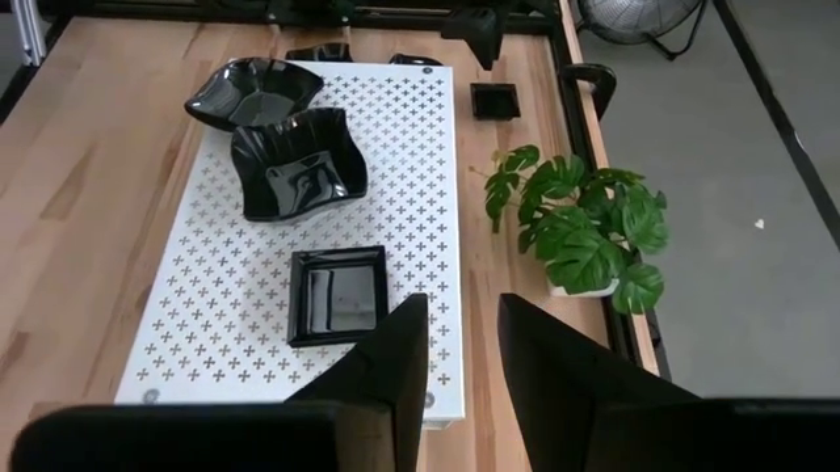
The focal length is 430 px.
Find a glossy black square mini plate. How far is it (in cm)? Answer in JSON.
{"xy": [339, 279], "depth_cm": 28.4}
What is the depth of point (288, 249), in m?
0.314
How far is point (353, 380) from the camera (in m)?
0.063
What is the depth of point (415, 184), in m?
0.346
